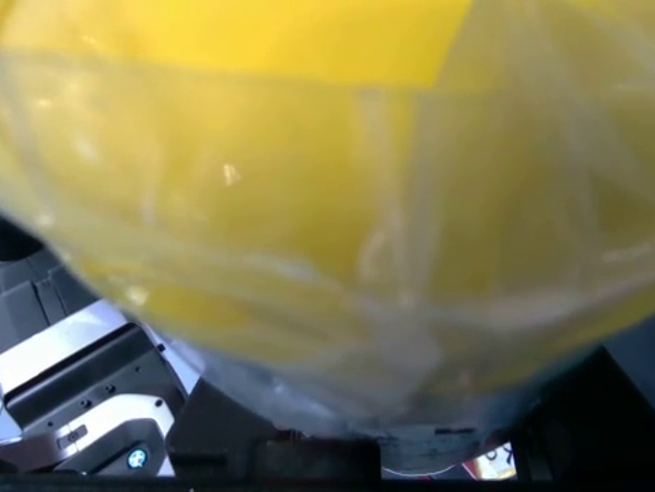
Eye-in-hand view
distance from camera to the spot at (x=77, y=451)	0.440 meters
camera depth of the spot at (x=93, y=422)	0.456 meters
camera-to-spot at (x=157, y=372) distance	0.491 meters
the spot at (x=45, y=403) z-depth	0.466 meters
